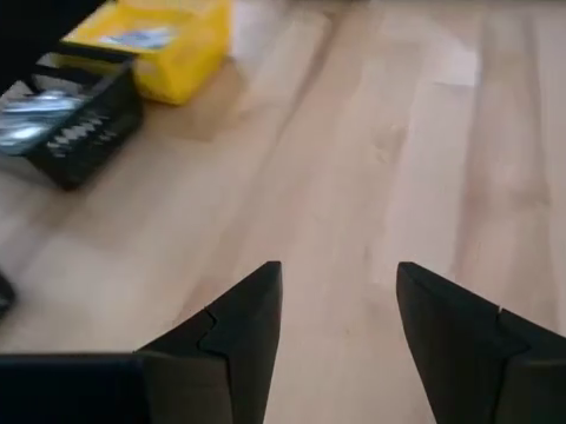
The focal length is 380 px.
Estimate the distance from the camera to point 155,252. Answer in inches. Spell it out.
nine inches
the depth at point 407,196? Answer in inches. Spell it out.
nine inches
Point 532,58 closer than 5 inches to the lens?
no
How do point 468,35 and point 234,338 compare, which is closer to the camera?
point 234,338
I'm checking: point 482,351 further than 1 inch from the camera?
yes
Would you say point 51,350 lies more than 5.1 inches from where the camera is?
yes
Kindly provide the distance between point 468,35 and point 482,351. Answer in inches. Spell it out.
fourteen inches
